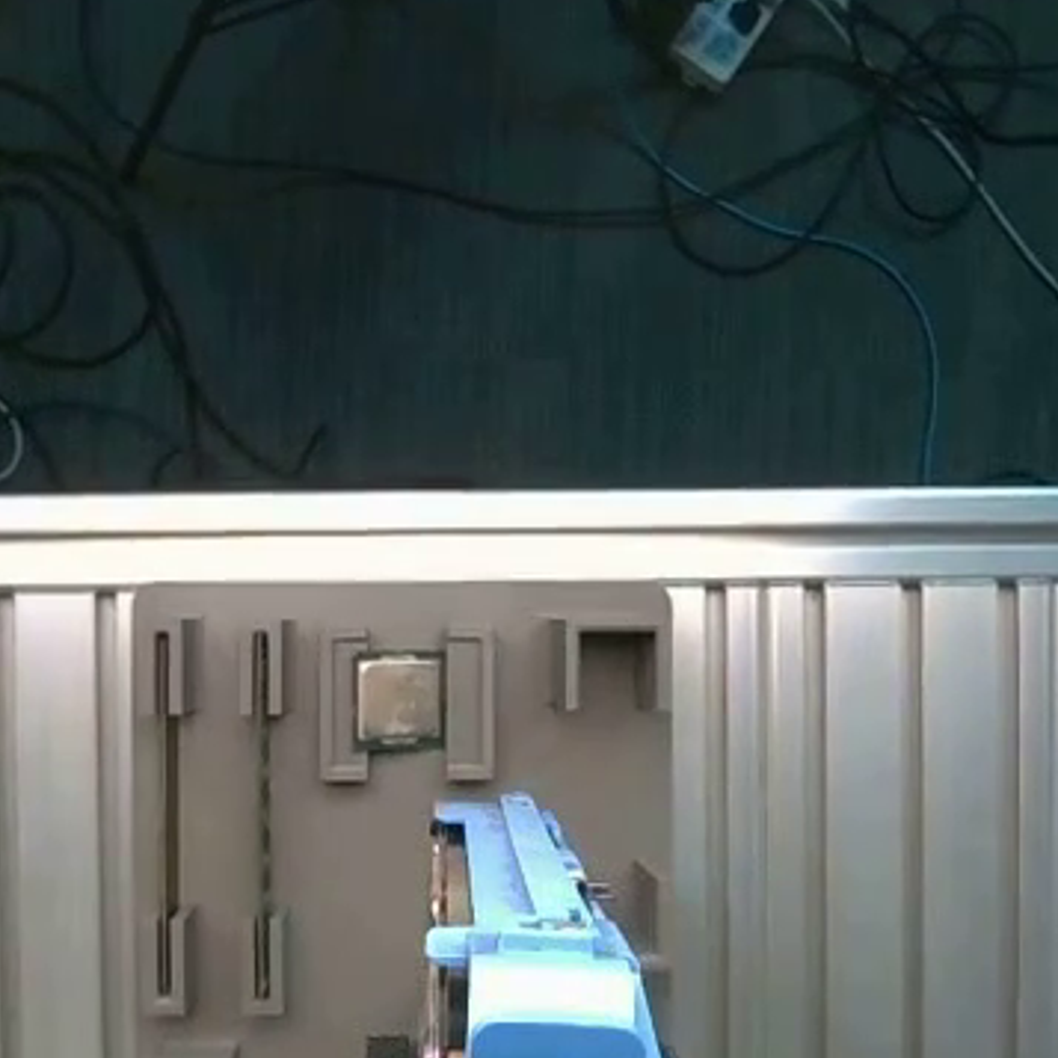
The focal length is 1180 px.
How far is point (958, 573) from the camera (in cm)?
47.0
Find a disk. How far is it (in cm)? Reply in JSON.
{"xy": [537, 1006], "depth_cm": 11.6}
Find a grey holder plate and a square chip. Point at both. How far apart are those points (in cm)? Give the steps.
Grey holder plate: at (229, 798), depth ~ 45.0 cm
Square chip: at (392, 697), depth ~ 44.5 cm
Difference in the image plane ~ 7.4 cm
Depth difference = 45.0 - 44.5 = 0.5 cm
Straight-line distance = sqrt(difference in the image plane**2 + depth difference**2) = sqrt(7.4**2 + 0.5**2) = 7.4 cm
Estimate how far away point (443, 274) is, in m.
1.297
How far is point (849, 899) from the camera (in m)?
0.469
